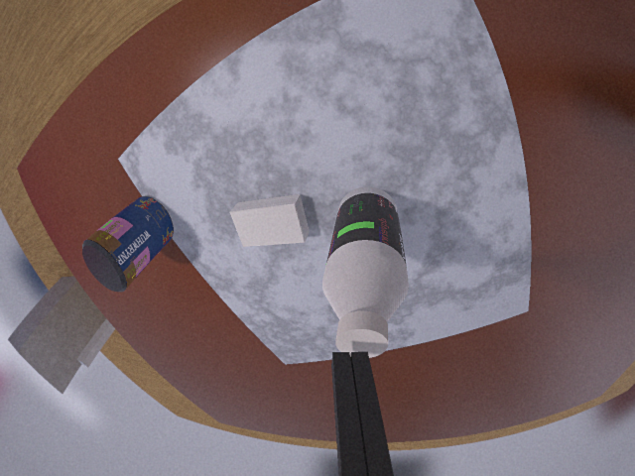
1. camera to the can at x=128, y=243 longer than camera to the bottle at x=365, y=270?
yes
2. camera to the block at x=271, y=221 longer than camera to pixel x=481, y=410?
no
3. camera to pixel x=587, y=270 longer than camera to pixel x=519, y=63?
yes
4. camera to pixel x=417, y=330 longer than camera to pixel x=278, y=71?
yes
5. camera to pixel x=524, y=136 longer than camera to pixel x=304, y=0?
yes
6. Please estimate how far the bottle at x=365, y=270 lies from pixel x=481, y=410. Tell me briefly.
It comes to 0.674 metres.
